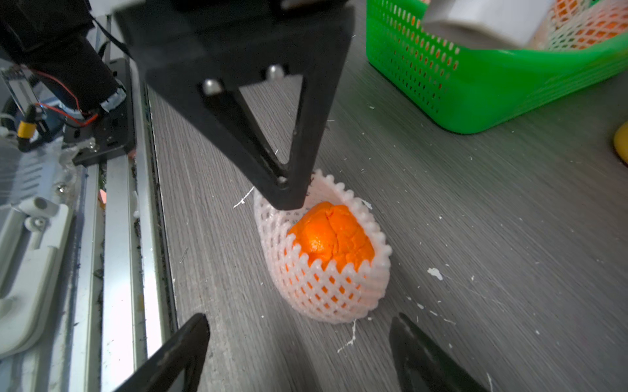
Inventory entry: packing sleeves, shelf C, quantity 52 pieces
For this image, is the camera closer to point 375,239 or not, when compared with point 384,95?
Yes.
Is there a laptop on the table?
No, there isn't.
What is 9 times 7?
It's 63.
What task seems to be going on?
A robot seems to be handling a piece of fruit in a protective foam net.
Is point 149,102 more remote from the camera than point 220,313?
Yes.
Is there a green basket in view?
Yes, a green plastic basket is at the top right.
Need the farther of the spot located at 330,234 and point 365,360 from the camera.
Point 365,360.
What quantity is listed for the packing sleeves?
52 pieces
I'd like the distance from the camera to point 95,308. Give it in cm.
About 16.8 centimetres.
